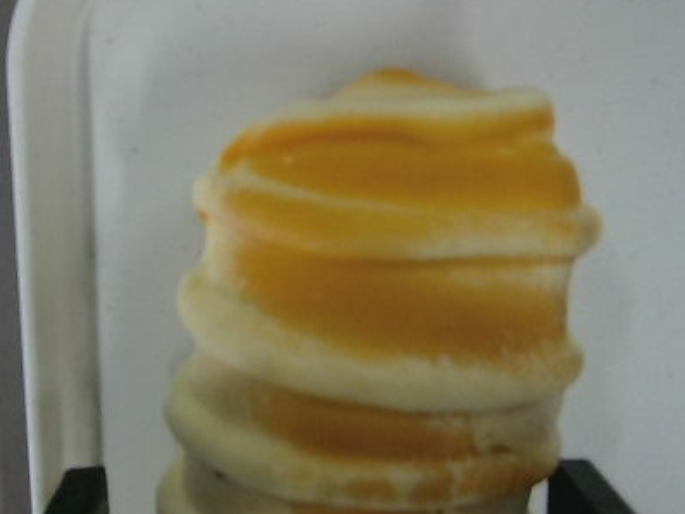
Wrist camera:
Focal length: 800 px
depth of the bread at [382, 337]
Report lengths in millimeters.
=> 117 millimetres
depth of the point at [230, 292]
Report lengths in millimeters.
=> 121 millimetres
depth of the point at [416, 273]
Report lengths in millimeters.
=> 116 millimetres
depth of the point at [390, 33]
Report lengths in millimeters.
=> 142 millimetres
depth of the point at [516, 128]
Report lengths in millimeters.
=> 121 millimetres
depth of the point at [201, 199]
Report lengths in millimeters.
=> 123 millimetres
